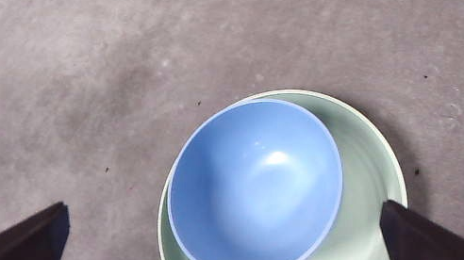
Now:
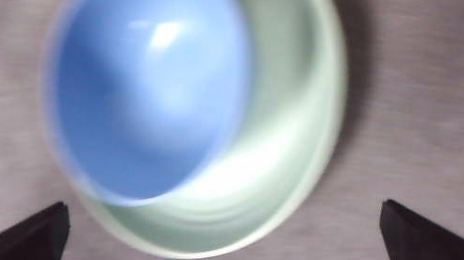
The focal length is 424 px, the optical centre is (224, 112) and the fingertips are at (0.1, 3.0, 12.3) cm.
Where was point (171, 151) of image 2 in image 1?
[252, 252]
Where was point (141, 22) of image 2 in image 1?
[252, 147]
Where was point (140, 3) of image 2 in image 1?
[258, 133]
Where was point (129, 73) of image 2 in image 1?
[229, 182]
